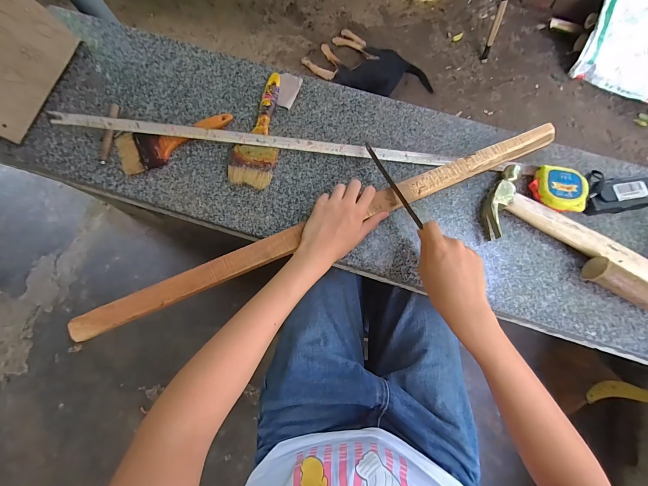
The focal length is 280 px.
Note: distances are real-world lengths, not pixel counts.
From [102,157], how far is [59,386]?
95.3 cm

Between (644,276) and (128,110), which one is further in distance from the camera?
(128,110)

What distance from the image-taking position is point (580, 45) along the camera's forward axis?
161.5cm

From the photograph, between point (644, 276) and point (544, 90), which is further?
point (544, 90)

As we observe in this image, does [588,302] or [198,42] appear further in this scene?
[198,42]

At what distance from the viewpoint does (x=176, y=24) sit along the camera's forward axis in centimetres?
176.9

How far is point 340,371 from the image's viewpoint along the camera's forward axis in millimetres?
446

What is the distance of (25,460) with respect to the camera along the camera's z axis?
899 mm

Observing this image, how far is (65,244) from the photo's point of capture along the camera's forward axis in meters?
1.066

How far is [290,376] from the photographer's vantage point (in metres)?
0.440

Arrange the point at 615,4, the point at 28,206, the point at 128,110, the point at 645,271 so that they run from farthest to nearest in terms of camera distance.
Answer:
the point at 615,4, the point at 28,206, the point at 128,110, the point at 645,271

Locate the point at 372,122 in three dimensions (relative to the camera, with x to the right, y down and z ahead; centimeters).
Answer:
(8.3, -20.5, 48.4)

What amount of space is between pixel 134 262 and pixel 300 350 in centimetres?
88.4

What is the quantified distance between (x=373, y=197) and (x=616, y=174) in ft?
1.328

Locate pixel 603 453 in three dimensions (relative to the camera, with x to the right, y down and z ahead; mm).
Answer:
(928, 700, 945)

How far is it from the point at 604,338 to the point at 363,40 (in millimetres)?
1816

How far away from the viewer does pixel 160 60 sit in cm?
50.8

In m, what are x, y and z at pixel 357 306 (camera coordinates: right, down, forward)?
(0.062, 0.119, 0.533)

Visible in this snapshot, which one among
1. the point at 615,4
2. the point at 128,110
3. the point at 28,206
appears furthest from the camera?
the point at 615,4

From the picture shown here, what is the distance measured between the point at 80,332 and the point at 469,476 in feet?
1.929

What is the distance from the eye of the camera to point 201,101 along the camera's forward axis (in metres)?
0.491

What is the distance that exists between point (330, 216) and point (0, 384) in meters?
1.329

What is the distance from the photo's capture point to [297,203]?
0.455m
